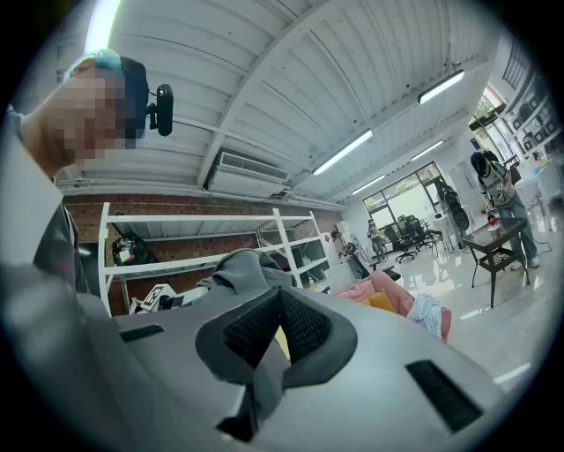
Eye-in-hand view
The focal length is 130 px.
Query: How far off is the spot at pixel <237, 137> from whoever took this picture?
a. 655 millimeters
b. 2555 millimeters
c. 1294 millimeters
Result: c. 1294 millimeters
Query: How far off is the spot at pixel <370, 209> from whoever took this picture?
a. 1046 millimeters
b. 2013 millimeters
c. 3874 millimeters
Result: c. 3874 millimeters
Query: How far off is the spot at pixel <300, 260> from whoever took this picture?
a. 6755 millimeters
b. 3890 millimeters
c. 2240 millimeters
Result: c. 2240 millimeters
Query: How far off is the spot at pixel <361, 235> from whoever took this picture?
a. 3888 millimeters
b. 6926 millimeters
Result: a. 3888 millimeters
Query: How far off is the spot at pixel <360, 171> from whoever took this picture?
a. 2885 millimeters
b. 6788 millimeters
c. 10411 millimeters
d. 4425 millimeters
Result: a. 2885 millimeters
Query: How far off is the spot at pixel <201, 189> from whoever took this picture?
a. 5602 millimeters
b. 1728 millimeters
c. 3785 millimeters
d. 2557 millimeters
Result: b. 1728 millimeters
